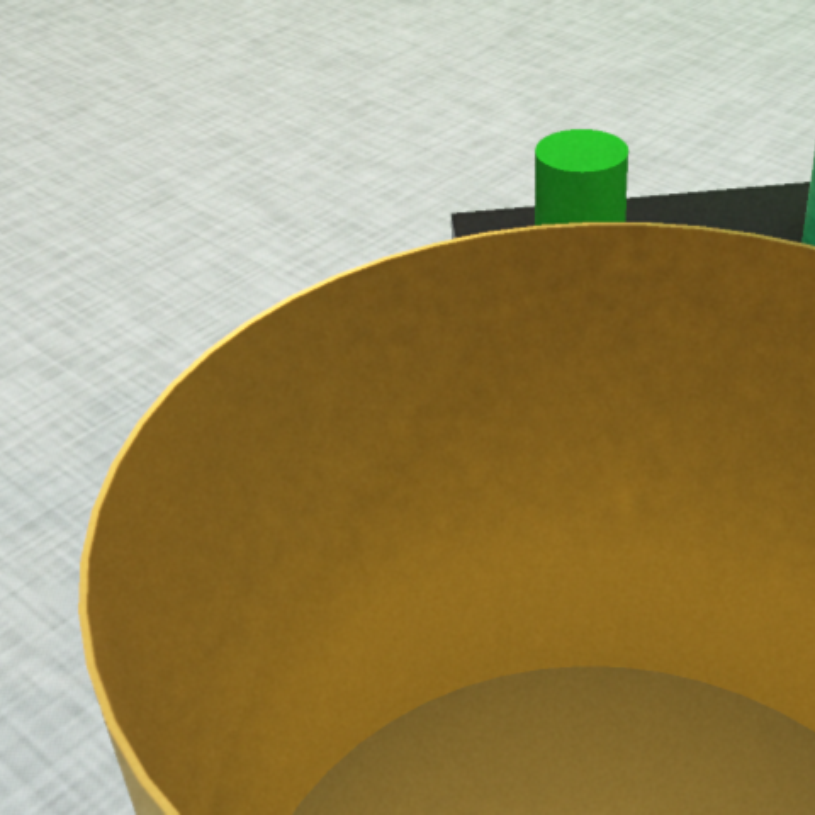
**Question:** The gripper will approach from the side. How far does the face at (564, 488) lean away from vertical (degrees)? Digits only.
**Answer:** 1

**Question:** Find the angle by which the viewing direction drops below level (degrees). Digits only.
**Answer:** 38

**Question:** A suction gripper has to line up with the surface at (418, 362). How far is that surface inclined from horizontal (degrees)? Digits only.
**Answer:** 89

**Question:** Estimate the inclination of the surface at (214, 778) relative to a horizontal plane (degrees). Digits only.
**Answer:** 89

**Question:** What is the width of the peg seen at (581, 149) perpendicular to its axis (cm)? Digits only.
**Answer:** 2.3

